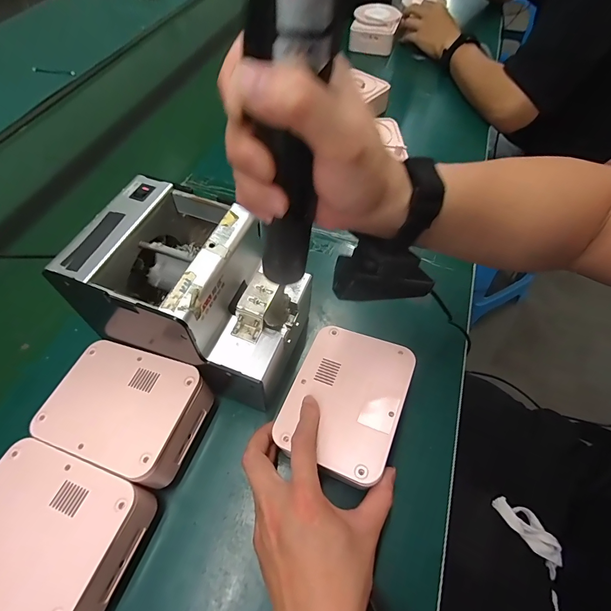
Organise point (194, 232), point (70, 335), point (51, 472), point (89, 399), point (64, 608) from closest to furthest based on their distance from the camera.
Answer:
1. point (64, 608)
2. point (51, 472)
3. point (89, 399)
4. point (194, 232)
5. point (70, 335)

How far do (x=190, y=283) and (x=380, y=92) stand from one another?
1.859ft

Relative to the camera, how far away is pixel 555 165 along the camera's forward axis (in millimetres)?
293

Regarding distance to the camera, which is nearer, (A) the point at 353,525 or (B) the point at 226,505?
(A) the point at 353,525

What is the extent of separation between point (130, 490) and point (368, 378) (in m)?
0.212

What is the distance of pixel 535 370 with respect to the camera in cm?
120.4

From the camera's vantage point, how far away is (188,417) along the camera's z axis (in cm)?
32.2

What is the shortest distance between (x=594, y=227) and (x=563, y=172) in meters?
0.054

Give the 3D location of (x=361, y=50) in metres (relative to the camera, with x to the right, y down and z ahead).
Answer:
(0.125, -0.565, 0.801)

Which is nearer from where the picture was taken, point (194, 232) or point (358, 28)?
point (194, 232)

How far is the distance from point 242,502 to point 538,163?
0.382m

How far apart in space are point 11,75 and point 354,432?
101.3cm

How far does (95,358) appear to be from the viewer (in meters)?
0.343

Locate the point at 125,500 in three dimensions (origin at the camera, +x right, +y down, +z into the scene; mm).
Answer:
(-135, 146, 270)

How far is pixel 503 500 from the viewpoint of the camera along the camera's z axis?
372mm

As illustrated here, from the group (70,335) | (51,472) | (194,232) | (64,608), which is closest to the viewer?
(64,608)

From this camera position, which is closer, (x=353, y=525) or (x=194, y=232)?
(x=353, y=525)

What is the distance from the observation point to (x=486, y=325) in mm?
1240

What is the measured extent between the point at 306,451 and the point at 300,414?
1.45 inches

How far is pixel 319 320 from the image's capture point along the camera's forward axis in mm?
427

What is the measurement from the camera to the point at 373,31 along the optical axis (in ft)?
2.520

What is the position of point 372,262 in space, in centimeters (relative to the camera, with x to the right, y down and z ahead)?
(4.7, -3.0, 25.1)

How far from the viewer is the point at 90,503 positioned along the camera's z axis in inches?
10.62
